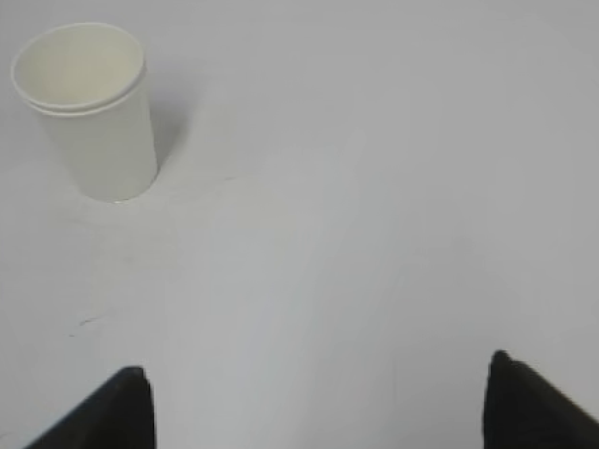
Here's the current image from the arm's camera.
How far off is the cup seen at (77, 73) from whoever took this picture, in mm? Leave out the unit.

390

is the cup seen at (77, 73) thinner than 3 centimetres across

Nope

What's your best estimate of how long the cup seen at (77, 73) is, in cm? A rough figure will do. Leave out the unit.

10

